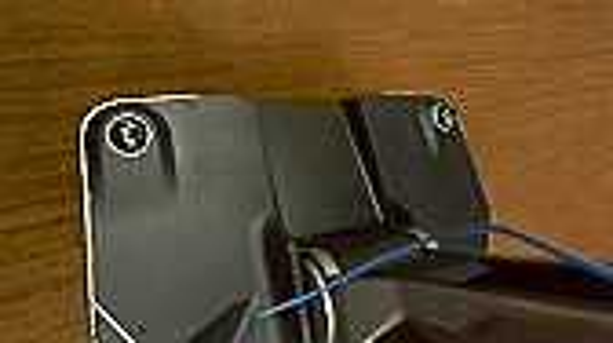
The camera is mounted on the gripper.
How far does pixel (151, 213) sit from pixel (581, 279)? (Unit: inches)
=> 16.8in
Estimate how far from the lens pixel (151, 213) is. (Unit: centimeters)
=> 41.3cm
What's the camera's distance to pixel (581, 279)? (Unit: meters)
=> 0.228m
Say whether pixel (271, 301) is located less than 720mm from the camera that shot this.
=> yes
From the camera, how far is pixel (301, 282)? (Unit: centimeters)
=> 40.2cm
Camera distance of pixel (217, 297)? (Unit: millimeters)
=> 409mm
